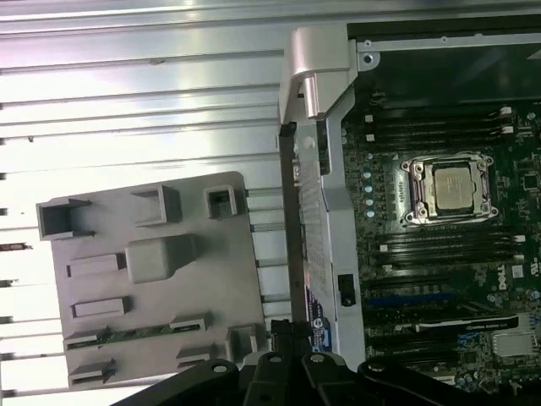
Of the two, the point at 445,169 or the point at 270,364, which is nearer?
the point at 270,364

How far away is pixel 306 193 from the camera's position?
0.297 metres

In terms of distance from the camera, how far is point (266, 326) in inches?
14.51

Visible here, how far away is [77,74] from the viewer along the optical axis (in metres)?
0.376

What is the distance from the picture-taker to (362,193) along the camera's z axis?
35.8 centimetres

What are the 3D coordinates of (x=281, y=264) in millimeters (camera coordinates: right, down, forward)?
(13, 63, 373)

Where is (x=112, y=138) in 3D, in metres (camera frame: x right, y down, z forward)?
(-0.176, -0.078, 0.374)

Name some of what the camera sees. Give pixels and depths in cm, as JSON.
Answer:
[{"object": "slatted table", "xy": [144, 93], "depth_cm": 37.7}, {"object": "gray holder tray", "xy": [215, 279], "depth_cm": 36.3}]

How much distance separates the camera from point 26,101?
0.374 metres

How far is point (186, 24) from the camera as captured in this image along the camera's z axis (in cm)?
38.0

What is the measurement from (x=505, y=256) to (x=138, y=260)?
0.368 meters

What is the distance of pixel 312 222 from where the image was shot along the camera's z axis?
10.85 inches

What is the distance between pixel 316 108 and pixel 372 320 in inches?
7.77

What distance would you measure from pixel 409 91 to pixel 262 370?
0.300m

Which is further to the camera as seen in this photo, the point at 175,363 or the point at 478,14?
the point at 478,14

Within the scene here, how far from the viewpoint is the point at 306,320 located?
14.01 inches

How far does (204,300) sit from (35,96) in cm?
29.9

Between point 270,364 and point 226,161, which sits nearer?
point 270,364
